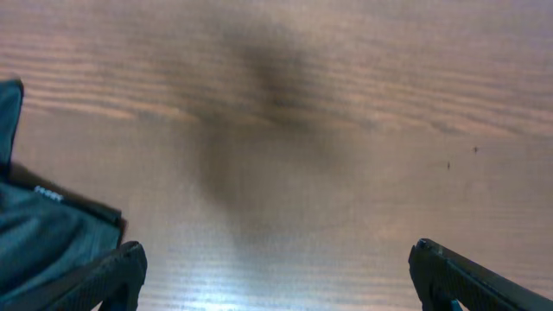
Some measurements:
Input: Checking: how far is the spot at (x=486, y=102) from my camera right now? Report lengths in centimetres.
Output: 31 cm
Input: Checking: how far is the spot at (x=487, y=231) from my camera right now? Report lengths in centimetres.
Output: 28 cm
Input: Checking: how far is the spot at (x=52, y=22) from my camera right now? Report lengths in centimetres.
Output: 28 cm
